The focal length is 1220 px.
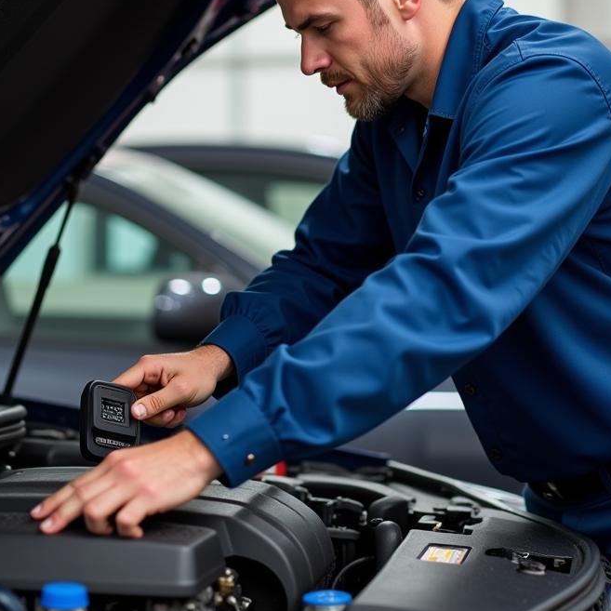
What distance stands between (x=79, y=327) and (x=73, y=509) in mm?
2328

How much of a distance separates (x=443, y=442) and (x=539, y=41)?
131cm

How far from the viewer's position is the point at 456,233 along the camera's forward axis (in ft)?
4.93

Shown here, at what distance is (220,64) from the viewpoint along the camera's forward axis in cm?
1364

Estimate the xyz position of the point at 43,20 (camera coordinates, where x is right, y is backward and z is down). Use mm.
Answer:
(-431, -1973, -468)

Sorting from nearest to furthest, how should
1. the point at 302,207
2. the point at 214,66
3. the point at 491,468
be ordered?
the point at 491,468 < the point at 302,207 < the point at 214,66

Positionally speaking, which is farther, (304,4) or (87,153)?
(87,153)

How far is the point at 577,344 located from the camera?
5.67 feet

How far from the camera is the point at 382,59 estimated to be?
1.82 meters

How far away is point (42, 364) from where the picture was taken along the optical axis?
3414 mm

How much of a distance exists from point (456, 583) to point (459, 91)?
0.74m

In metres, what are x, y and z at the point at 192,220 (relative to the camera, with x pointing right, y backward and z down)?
(-0.33, -3.52, -0.25)

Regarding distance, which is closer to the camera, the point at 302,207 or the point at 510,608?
the point at 510,608

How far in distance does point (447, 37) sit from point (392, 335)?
0.65 meters

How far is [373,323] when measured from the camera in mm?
1434

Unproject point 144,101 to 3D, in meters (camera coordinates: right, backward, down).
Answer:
(-0.31, -2.36, -0.40)

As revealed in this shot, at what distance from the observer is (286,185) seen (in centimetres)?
451

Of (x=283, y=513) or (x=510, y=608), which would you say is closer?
(x=510, y=608)

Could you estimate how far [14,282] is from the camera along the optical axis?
3874 millimetres

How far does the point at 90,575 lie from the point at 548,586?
1.85 ft

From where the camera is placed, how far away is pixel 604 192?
1.66 meters

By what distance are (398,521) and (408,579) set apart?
0.45 m

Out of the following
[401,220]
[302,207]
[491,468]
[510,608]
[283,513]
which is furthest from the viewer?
[302,207]
